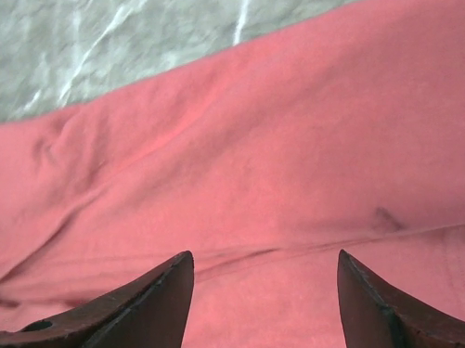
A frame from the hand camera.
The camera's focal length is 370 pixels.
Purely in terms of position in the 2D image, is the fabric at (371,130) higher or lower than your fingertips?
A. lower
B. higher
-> B
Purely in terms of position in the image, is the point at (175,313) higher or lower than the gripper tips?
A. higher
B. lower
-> B
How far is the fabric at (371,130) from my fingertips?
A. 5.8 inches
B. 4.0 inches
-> B
